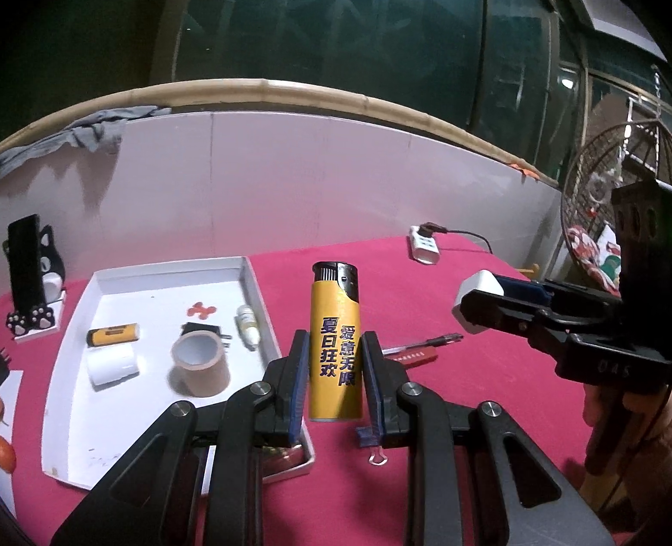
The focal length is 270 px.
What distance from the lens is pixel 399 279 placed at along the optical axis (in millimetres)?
453

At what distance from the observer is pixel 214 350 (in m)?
0.22

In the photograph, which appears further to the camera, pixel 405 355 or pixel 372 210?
pixel 372 210

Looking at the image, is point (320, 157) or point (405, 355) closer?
point (405, 355)

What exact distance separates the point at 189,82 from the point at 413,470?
47.6 centimetres

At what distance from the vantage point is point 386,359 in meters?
0.10

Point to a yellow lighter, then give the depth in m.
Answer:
(335,339), 0.113 m

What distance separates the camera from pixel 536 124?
936mm

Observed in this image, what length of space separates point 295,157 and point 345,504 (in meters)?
0.46

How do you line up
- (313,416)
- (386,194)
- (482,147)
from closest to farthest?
(313,416) < (386,194) < (482,147)

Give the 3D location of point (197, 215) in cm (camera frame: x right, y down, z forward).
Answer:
(-21.6, -9.1, 37.0)

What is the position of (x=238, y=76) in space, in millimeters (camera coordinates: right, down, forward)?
(-205, -418, 425)

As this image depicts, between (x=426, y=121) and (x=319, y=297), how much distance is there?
599mm

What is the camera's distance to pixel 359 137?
1.442 feet

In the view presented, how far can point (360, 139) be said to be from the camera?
44.1 cm

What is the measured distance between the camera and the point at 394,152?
49.2 cm

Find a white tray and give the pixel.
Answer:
[78,339]

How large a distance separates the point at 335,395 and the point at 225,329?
235 mm

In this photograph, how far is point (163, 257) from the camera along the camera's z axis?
37.0 centimetres
